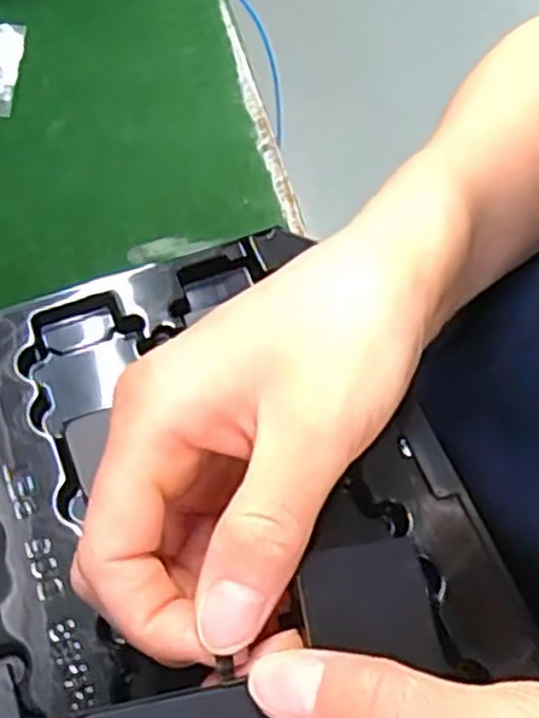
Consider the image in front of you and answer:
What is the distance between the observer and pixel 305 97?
2.087m

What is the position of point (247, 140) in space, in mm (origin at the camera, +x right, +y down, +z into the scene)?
(-11, -104, 383)

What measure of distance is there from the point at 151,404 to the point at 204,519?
0.200ft

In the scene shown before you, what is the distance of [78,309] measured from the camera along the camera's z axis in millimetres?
316

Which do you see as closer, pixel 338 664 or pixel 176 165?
pixel 338 664

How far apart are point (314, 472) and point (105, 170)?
0.225m

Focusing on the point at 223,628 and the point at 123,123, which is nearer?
the point at 223,628

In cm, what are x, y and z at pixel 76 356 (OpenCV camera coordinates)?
(-7.7, -0.1, 31.5)

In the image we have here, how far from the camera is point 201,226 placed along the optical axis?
14.18 inches

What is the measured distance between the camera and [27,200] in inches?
13.93

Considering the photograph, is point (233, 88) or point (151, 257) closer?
point (151, 257)

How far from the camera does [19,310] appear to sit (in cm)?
30.9

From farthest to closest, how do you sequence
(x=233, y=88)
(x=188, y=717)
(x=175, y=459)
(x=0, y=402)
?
(x=233, y=88)
(x=0, y=402)
(x=175, y=459)
(x=188, y=717)

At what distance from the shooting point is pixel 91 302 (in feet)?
1.036

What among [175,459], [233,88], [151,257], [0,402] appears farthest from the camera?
[233,88]

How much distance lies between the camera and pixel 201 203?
36.4 centimetres

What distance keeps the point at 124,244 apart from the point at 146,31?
13.0 centimetres

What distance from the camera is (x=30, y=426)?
0.289 meters

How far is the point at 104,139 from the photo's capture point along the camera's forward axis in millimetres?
374

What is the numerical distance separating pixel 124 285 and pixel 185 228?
0.054m

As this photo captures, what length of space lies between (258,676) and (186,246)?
0.695ft

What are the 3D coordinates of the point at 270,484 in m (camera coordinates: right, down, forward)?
(0.000, 0.029, 0.191)
